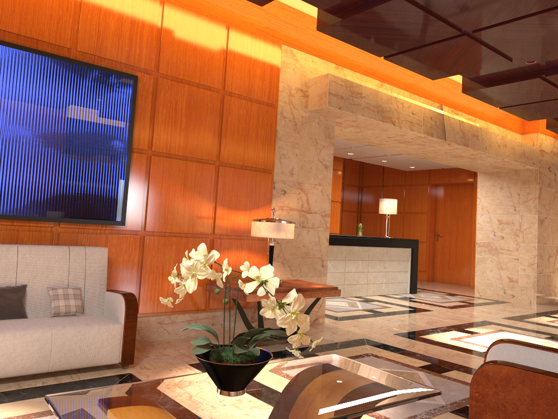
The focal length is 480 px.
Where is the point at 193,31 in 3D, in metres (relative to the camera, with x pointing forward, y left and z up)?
(5.15, 0.92, 1.69)

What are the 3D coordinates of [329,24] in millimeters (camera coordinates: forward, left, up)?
(4910, -513, 1679)

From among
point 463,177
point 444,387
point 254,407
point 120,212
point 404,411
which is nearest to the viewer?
point 254,407

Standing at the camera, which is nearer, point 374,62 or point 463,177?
point 374,62

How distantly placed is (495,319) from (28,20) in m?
7.27

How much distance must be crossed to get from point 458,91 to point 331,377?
7.40m

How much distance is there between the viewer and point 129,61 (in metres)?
4.69

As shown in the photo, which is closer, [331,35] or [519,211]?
[331,35]

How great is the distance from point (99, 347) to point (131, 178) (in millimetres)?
1642

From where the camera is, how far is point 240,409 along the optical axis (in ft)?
6.09

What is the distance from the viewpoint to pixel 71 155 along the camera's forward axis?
4.27 metres

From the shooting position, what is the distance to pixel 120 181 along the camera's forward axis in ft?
14.9

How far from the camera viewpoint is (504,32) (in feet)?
15.8

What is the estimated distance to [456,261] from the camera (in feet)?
42.2

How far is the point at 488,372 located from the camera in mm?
2389

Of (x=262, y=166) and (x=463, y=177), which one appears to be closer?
(x=262, y=166)

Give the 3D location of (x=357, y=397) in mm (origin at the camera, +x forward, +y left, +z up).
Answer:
(2067, -335, -889)

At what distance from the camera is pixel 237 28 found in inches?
217

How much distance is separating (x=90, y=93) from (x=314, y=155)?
2928 mm

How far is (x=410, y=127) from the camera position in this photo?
7.07m

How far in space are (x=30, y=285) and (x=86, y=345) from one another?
68cm

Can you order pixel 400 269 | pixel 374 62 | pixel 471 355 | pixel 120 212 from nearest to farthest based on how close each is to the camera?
pixel 120 212, pixel 471 355, pixel 374 62, pixel 400 269

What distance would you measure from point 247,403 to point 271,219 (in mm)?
3006
